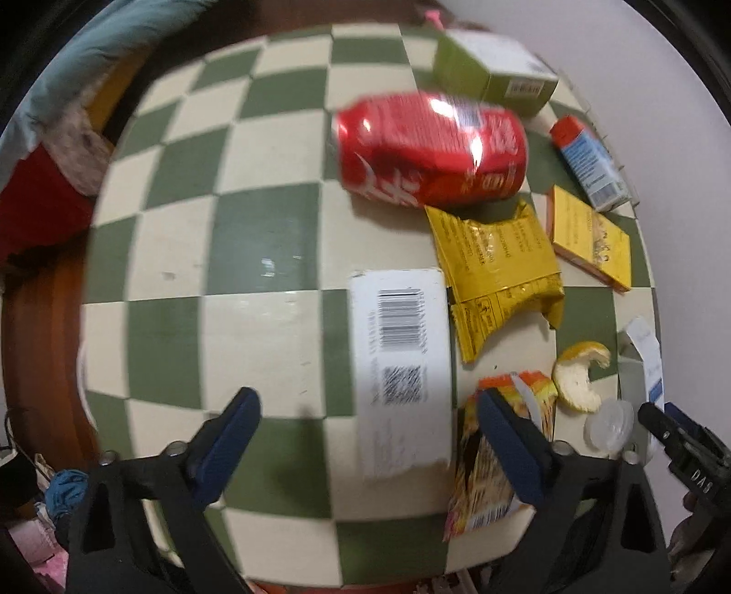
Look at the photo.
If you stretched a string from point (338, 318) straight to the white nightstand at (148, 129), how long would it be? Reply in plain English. I don't see any white nightstand in this image.
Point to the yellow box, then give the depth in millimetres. (590, 238), 158 mm
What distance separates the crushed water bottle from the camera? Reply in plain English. I'd need a view that shows the crushed water bottle, and this one doesn't.
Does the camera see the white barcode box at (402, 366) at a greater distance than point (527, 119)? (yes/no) no
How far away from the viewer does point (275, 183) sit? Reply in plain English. About 170 mm.
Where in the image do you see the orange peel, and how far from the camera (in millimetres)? (578, 379), 142 mm
